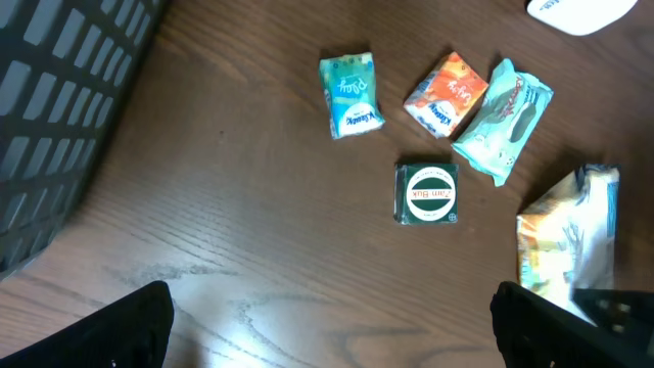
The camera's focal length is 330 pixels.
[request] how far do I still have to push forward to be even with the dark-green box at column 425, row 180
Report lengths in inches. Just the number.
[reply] 9.3
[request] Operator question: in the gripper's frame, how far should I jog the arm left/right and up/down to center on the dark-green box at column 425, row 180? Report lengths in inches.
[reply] 3.9 to the right / 2.9 down
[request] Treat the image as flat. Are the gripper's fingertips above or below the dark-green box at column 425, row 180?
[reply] below
